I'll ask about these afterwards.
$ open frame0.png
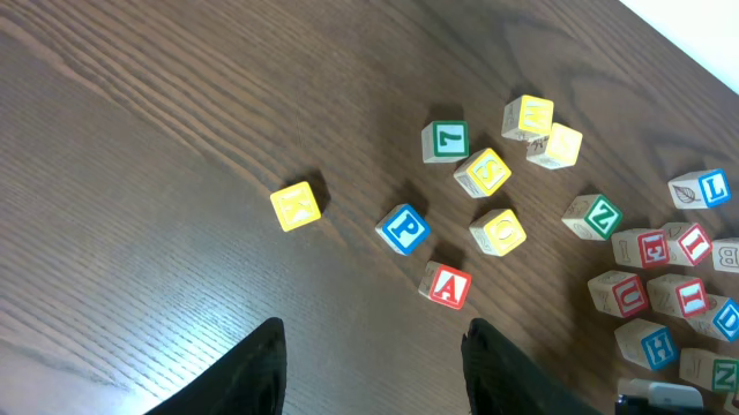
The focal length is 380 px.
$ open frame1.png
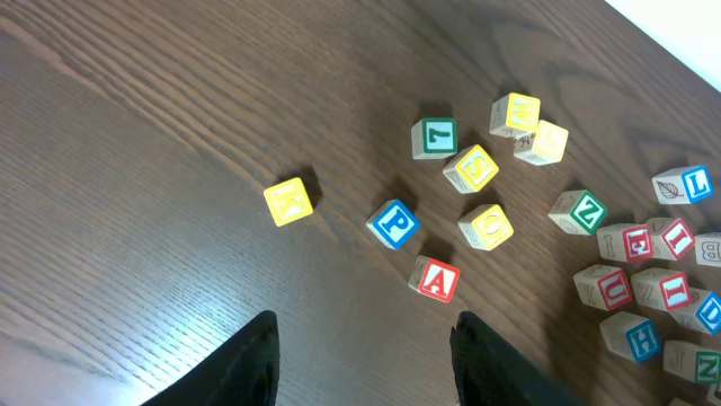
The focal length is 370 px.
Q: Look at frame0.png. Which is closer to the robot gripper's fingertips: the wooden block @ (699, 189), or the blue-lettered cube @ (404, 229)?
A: The blue-lettered cube.
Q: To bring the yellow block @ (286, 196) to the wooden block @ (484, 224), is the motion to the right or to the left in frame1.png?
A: Right.
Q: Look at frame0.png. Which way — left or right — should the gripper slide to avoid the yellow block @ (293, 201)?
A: Right.
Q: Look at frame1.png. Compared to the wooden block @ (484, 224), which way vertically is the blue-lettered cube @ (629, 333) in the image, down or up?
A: Down.
